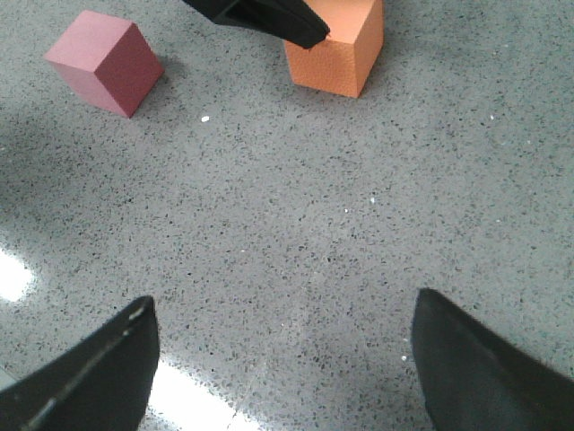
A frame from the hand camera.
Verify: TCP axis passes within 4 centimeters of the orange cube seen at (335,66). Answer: no
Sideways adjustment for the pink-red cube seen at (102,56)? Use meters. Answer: 0.152 meters to the left
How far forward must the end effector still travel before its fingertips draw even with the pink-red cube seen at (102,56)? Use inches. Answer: approximately 11.1 inches
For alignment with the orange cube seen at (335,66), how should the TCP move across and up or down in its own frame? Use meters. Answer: 0.035 meters to the right, then 0.050 meters up
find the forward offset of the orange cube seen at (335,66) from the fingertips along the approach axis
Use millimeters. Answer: approximately 264 millimeters
